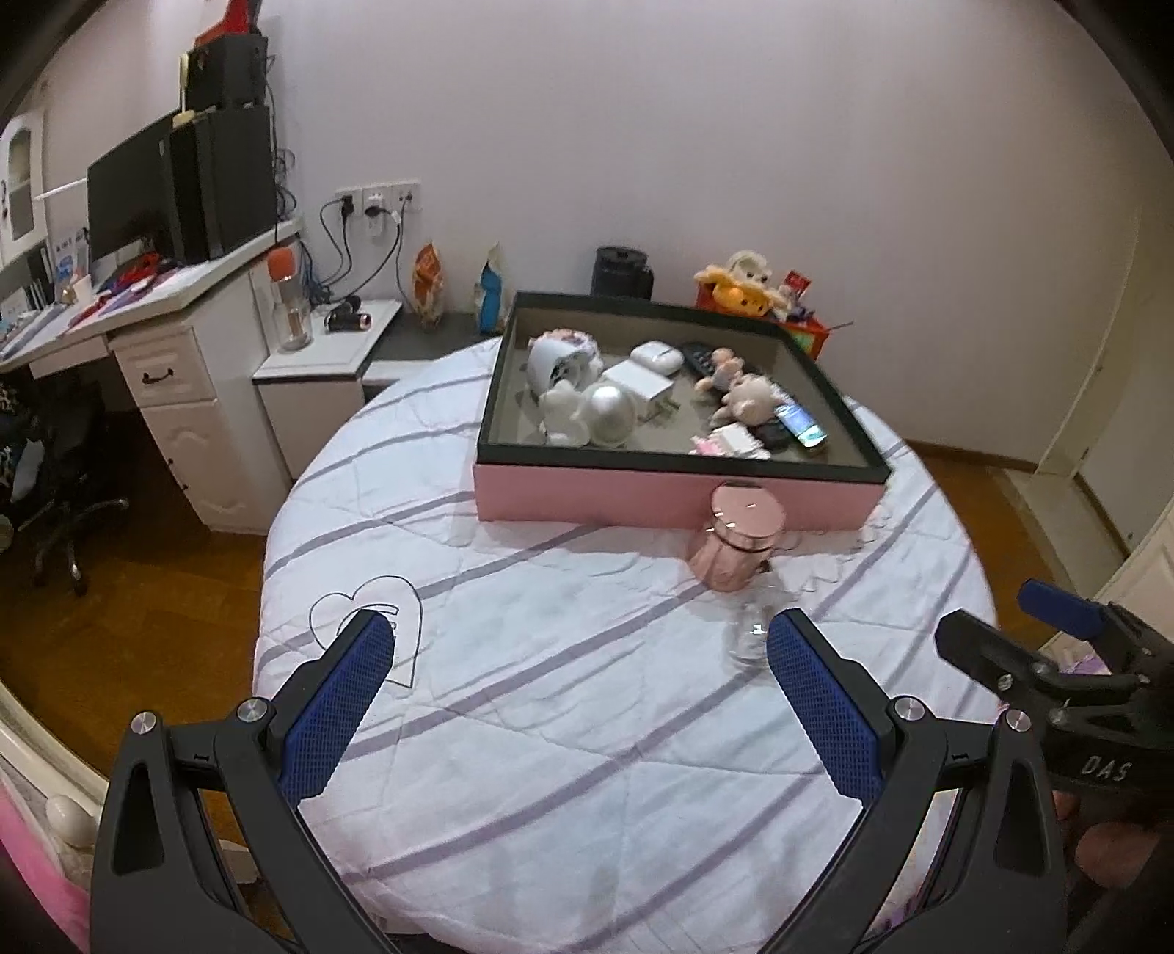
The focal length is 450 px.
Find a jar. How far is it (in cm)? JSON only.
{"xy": [743, 531], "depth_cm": 22.7}
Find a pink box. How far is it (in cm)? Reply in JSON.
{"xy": [642, 485], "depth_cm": 26.0}
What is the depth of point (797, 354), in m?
0.396
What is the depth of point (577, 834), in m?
0.151
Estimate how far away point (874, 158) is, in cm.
84.6
